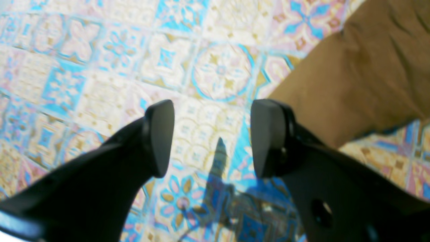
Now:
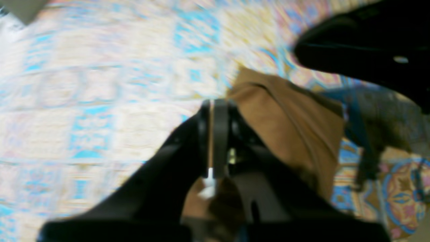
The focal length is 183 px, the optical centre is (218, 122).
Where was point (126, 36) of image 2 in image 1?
out of view
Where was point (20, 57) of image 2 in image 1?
out of view
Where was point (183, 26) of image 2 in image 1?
out of view
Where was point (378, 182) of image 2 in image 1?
out of view
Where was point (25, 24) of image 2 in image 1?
out of view
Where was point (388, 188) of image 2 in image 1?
out of view
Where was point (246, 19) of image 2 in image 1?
out of view
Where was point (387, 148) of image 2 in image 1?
out of view
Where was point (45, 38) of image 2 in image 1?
out of view
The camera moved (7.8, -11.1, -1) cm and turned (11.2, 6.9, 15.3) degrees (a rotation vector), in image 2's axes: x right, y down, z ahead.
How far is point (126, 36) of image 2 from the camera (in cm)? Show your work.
In image 1: out of view, so can't triangulate
Estimated depth ≈ 35.4 cm
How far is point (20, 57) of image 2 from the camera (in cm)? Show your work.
In image 1: out of view, so can't triangulate
Estimated depth ≈ 39.9 cm
